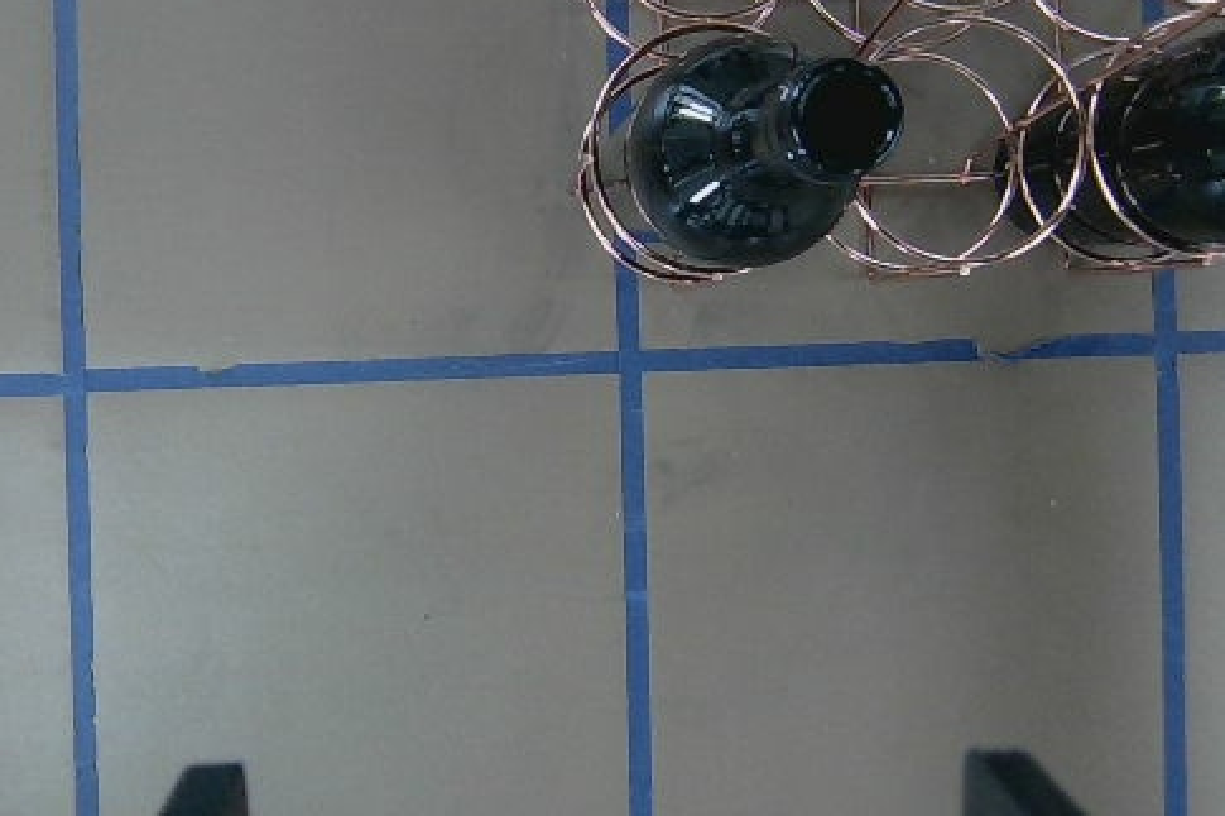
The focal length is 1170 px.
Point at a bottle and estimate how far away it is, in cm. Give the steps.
Position in the image: (766, 188)
Edge pixels: (663, 73), (842, 208)
Apparent span = √((842 - 663)² + (208 - 73)²) = 224 px
Physical span ≈ 6.9 cm
Distance from the camera = focal length × physical span / apparent span = 1170 × 6.9 / 224 = 36.0 cm
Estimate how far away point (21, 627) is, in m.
0.521
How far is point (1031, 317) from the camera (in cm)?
52.1
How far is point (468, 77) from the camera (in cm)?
52.0
